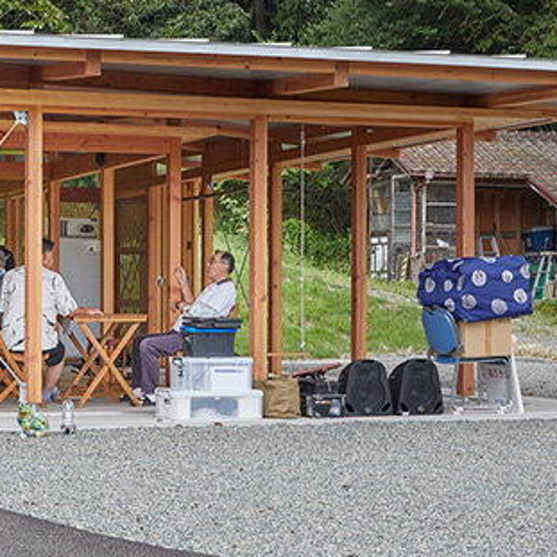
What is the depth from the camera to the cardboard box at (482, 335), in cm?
1075.0
